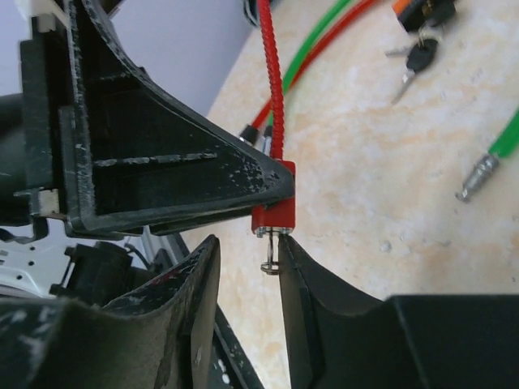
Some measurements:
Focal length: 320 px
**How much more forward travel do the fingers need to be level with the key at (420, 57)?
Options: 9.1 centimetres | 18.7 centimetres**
18.7 centimetres

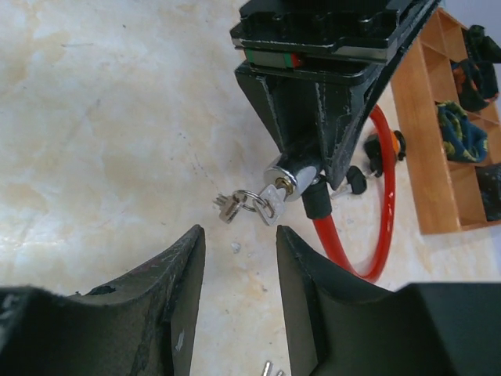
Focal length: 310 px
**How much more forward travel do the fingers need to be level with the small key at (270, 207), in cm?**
1.0 centimetres

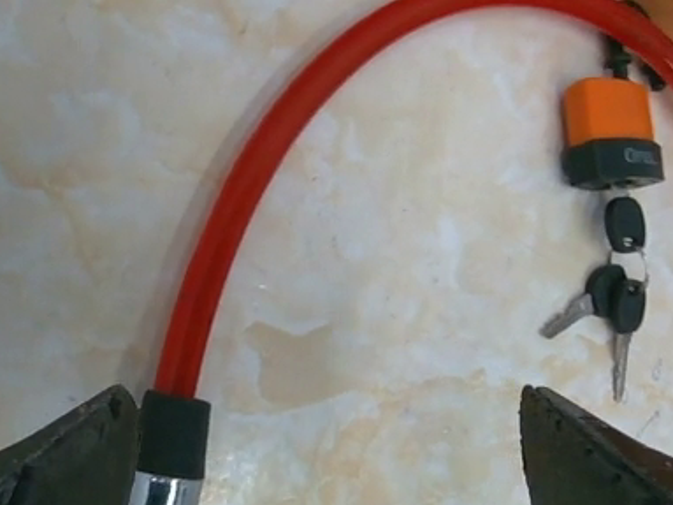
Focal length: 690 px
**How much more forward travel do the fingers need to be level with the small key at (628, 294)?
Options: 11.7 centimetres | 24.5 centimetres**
11.7 centimetres

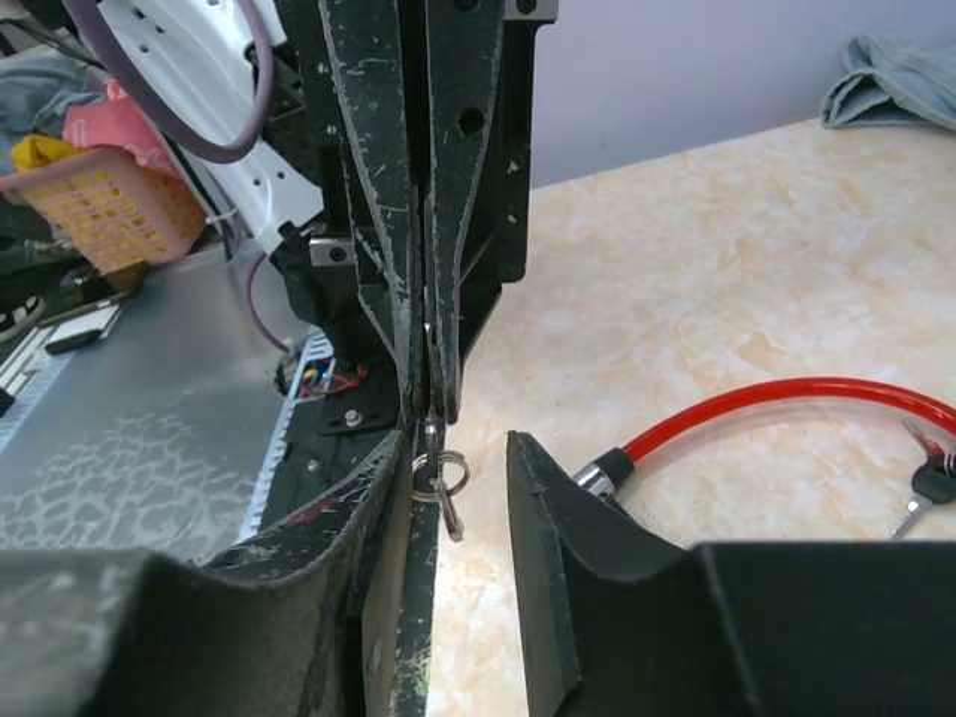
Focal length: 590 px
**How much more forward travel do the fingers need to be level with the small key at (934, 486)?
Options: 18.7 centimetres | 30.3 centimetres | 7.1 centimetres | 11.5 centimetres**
7.1 centimetres

